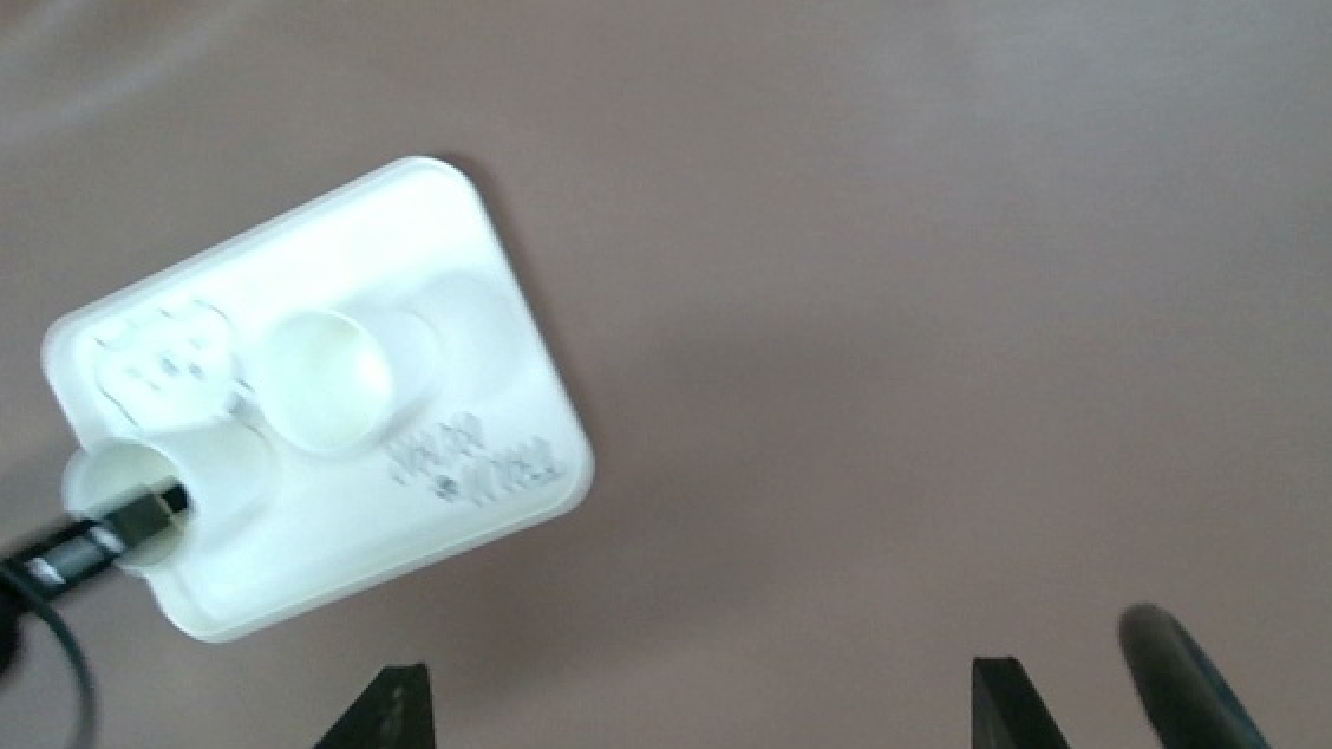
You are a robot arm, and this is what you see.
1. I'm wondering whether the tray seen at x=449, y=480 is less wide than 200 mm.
No.
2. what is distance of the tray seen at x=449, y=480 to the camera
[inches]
21.7 in.
